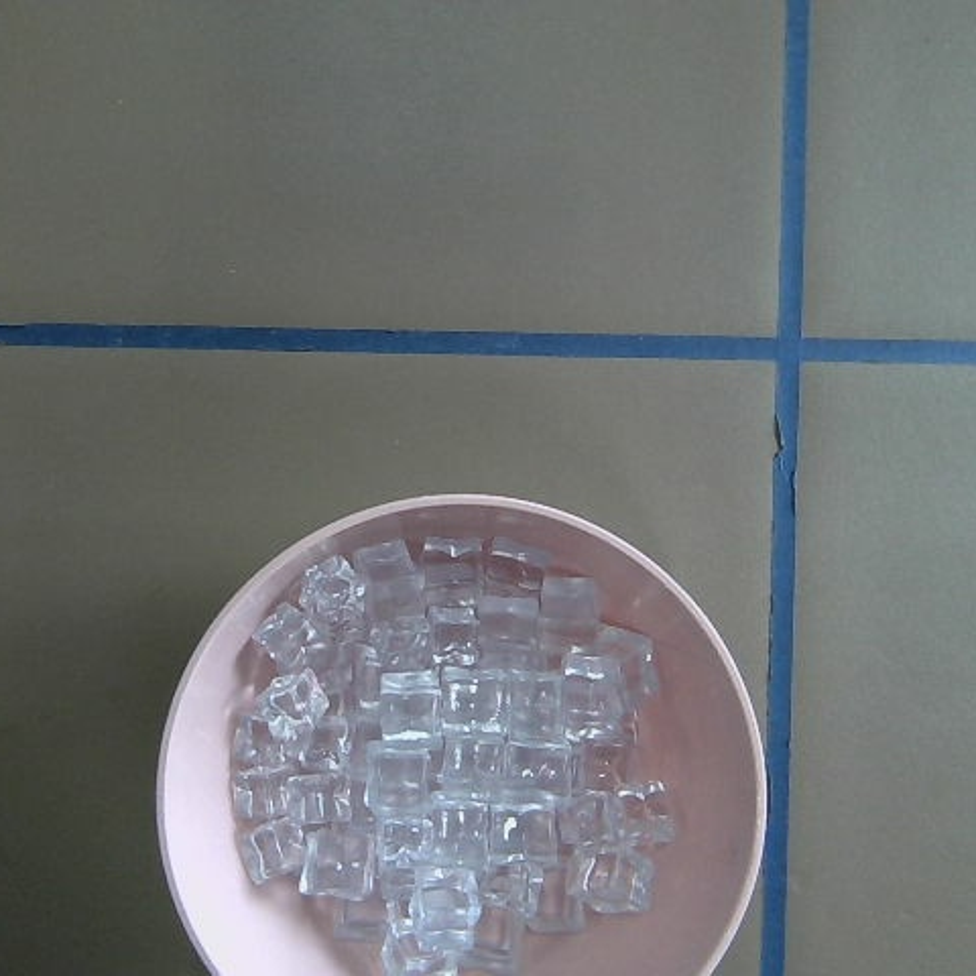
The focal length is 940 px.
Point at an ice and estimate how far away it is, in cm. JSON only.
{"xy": [342, 852], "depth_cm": 35.5}
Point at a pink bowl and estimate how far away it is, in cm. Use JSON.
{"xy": [247, 930], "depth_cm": 33.8}
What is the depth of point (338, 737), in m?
0.356
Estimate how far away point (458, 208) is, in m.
0.406
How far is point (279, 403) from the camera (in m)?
0.407
